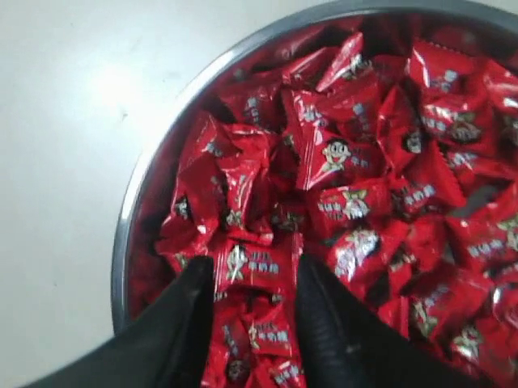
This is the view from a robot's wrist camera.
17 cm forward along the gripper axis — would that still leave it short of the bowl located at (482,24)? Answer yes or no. no
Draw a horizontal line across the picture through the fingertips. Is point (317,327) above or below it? below
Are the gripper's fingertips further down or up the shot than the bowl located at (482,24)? down
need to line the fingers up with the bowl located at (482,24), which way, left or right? right
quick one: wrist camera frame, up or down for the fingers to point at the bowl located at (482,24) up
